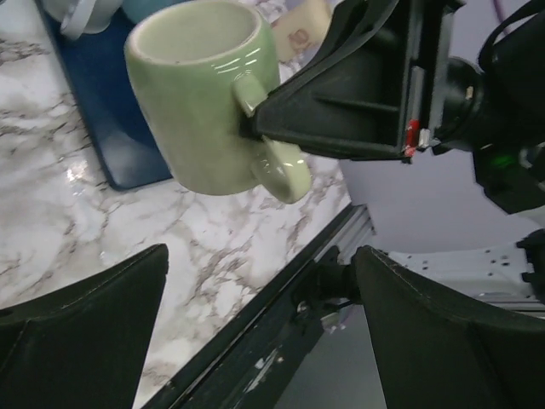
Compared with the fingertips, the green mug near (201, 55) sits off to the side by twenty-seven millimetres to the left.
